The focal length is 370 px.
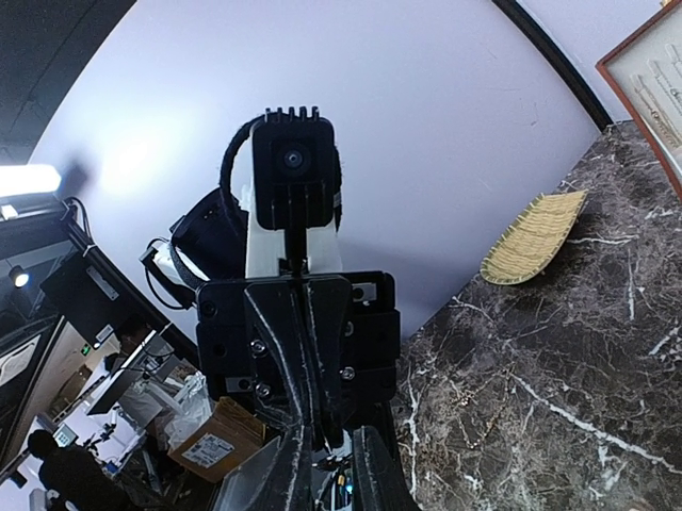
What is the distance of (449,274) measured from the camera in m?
0.707

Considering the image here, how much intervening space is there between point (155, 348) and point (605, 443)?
3.156 ft

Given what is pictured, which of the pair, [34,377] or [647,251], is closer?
[647,251]

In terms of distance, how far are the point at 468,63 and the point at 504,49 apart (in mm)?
97

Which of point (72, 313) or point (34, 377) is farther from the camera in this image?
point (34, 377)

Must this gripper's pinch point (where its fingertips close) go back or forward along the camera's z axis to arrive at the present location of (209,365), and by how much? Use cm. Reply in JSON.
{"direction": "forward", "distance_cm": 7.5}

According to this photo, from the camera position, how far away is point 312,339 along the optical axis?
125mm

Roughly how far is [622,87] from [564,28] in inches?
17.40

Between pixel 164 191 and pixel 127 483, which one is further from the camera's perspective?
pixel 127 483

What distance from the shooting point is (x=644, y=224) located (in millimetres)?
350

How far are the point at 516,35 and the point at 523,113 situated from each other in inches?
6.93

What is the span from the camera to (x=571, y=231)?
487 mm

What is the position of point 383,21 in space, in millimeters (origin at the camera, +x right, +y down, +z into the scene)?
(102, -460, 611)

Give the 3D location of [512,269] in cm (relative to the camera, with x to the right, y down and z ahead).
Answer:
(29.0, 2.2, 53.7)

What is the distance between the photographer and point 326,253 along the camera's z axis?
18.5cm

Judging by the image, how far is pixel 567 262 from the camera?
44.9 centimetres

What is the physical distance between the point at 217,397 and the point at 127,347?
894mm

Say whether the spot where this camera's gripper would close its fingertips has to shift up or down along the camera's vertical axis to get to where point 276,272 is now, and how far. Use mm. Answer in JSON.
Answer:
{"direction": "up", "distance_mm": 44}

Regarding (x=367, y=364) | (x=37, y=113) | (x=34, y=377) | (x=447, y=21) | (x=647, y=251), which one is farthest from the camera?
(x=34, y=377)

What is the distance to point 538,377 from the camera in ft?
1.154

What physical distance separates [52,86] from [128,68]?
2530mm

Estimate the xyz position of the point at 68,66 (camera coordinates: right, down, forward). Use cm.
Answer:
(-208.0, -150.7, 211.2)

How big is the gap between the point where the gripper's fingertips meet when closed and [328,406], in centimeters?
1.1

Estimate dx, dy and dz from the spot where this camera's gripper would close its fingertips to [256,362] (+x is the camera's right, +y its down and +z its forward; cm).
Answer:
(-3.3, -0.6, 5.8)

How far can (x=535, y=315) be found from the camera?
0.433 m

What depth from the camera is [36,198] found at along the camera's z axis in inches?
22.79

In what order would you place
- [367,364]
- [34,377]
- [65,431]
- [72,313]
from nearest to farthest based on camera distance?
[367,364], [72,313], [65,431], [34,377]
